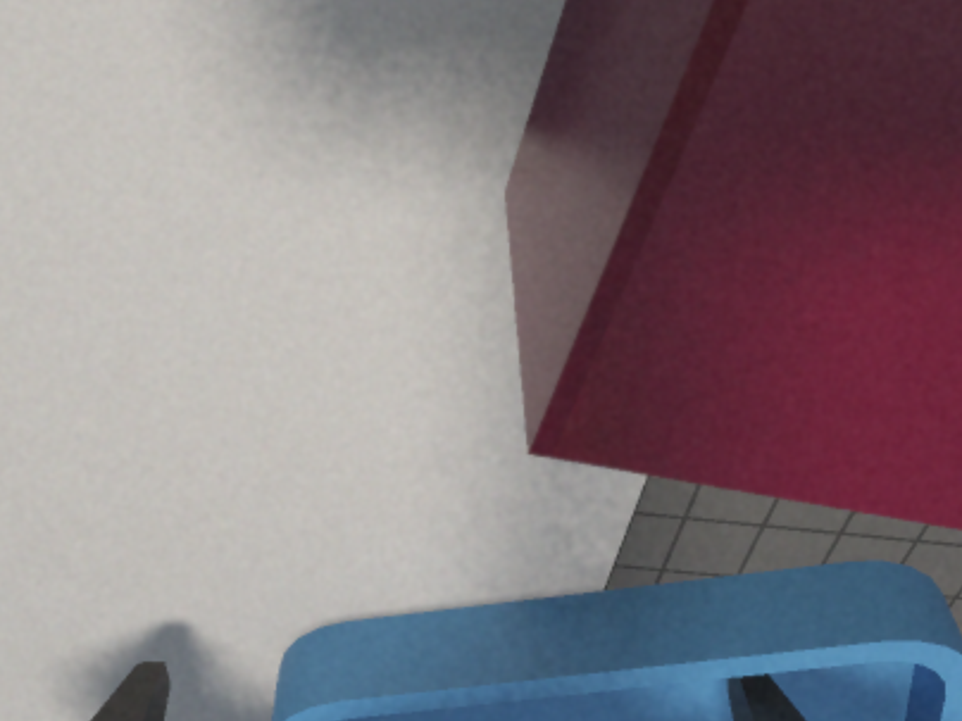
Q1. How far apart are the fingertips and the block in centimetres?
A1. approximately 9.9 centimeters

